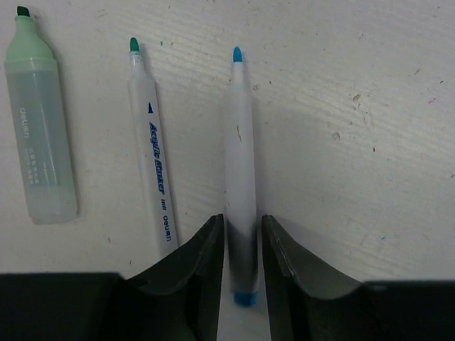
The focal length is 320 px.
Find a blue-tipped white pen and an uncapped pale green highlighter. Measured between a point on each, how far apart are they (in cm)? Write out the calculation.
Blue-tipped white pen: at (239, 158), depth ≈ 14.1 cm
Uncapped pale green highlighter: at (38, 126), depth ≈ 15.0 cm
Offset in the image plane ≈ 9.6 cm
Depth offset = 15.0 - 14.1 = 0.9 cm
Distance = √(offset in the image plane² + depth offset²) = √(9.6² + 0.9²) = 9.6 cm
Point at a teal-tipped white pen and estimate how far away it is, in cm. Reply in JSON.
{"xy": [153, 151], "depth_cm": 14.8}
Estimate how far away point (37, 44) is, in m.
0.15
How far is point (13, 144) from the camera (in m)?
0.17
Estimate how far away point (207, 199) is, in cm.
15.5
